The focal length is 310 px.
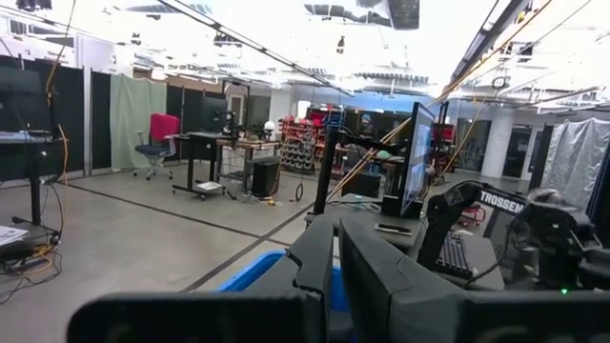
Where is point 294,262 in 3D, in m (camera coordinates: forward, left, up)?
(0.070, 0.003, -0.020)

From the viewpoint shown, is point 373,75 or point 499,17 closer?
point 499,17

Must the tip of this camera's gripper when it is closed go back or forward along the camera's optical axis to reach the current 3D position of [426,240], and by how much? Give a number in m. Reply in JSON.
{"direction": "forward", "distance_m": 0.706}

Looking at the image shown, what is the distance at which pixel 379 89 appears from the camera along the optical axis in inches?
213.82

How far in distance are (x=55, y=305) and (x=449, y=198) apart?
2309 mm

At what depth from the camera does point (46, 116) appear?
8.350 feet

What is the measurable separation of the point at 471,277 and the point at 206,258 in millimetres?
2062

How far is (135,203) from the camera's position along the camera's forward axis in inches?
139.22

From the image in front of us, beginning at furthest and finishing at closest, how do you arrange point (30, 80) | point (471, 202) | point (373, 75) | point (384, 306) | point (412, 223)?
point (373, 75), point (30, 80), point (412, 223), point (471, 202), point (384, 306)

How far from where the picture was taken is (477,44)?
326.9 centimetres

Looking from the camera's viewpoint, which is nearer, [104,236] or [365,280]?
[365,280]

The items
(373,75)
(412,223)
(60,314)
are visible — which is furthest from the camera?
(373,75)

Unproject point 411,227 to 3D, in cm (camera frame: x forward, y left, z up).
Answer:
(132.2, -44.5, -22.7)

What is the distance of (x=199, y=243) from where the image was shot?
9.113 ft

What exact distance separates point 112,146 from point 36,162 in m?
2.59

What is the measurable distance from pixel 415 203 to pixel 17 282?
2.55 meters

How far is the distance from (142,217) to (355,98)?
396.8 cm

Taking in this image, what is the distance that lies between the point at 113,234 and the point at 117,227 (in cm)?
16.8

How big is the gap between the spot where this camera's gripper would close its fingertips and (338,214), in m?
1.30

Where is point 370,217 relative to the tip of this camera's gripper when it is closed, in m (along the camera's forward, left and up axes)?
(1.283, -0.272, -0.176)

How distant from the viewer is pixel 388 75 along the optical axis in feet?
17.60

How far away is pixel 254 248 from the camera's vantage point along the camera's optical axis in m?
2.84

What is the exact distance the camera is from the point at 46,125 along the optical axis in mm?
2552

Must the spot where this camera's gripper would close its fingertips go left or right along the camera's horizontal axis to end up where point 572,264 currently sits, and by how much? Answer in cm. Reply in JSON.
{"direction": "right", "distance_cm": 45.4}

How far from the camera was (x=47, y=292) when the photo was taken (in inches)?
77.33

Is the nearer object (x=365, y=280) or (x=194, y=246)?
(x=365, y=280)

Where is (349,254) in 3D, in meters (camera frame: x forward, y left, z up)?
(0.087, -0.012, -0.023)
